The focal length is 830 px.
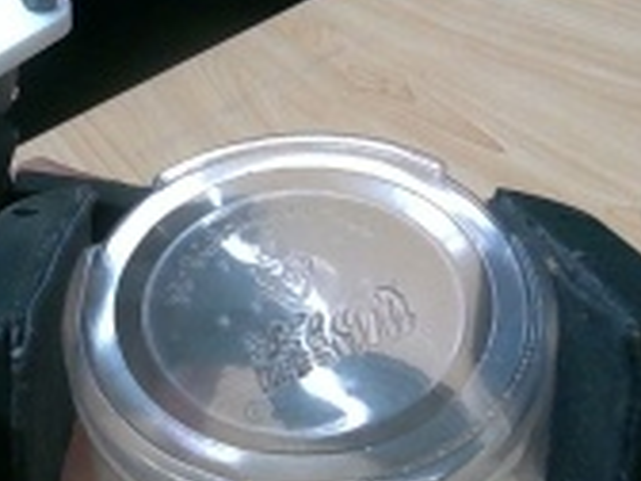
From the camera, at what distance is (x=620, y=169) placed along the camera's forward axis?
403mm

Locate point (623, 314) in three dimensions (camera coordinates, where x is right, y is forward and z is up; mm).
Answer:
(26, 78, -7)

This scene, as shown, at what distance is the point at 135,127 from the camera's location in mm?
518

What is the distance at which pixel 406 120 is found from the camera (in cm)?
46.5

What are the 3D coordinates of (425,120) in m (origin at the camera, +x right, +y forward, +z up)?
(0.055, 0.461, 0.065)

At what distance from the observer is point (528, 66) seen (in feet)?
1.581

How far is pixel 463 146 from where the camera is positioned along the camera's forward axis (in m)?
0.437

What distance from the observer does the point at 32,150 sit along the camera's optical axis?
52.2cm

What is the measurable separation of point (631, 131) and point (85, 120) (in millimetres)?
326

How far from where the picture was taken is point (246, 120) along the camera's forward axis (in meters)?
0.498

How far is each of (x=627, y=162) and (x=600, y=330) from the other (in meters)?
0.349

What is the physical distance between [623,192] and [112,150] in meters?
0.287

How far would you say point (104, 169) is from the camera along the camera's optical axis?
487 mm

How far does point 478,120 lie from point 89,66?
0.835m

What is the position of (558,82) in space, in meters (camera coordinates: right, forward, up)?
(0.126, 0.465, 0.086)

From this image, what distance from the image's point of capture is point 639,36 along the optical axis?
0.483 meters
